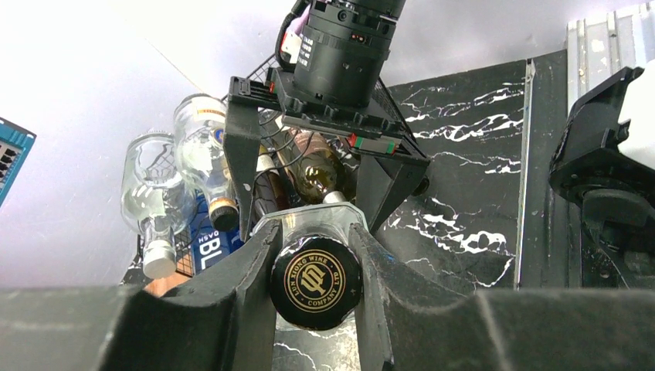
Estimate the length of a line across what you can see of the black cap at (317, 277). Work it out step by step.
Physical span ≈ 2.9 cm
Endpoints: (305, 328), (328, 237)
Span in the image = √((328 - 305)² + (328 - 237)²) = 94 px
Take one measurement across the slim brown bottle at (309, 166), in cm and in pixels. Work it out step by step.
Physical span ≈ 6.9 cm
Endpoints: (290, 177), (333, 154)
Span in the image = √((333 - 290)² + (177 - 154)²) = 49 px
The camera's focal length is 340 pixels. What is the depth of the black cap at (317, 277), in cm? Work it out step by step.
Depth = focal length · physical span / span in the image = 340 · 2.9 / 94 = 10.5 cm
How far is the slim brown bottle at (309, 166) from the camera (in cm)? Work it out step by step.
Depth = focal length · physical span / span in the image = 340 · 6.9 / 49 = 47.9 cm
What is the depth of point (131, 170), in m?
0.449
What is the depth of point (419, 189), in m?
0.377
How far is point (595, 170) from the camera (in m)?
0.212
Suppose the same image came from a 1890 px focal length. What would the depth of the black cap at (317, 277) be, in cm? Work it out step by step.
Depth = focal length · physical span / span in the image = 1890 · 2.9 / 94 = 58.3 cm
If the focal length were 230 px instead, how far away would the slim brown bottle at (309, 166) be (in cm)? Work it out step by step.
Depth = focal length · physical span / span in the image = 230 · 6.9 / 49 = 32.4 cm
